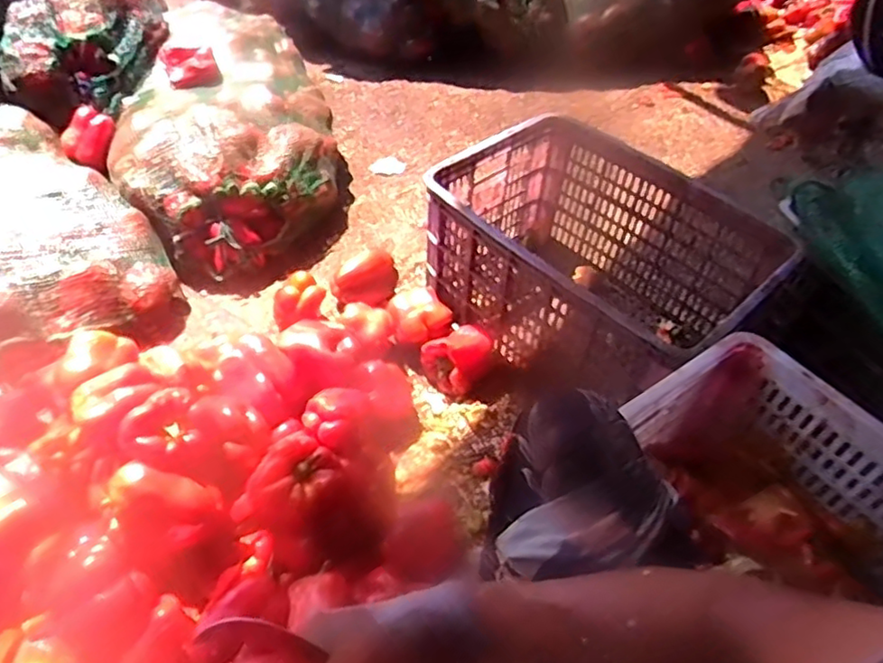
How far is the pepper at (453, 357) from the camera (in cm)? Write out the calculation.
Opposite edges: (432, 385), (486, 331)
Physical size ≈ 13.2 cm
Size in the image = √((486 - 432)² + (385 - 331)²) = 76 px
Focal length ≈ 630 px
Distance from the camera = focal length · physical size / size in the image = 630 · 13.2 / 76 = 109.4 cm
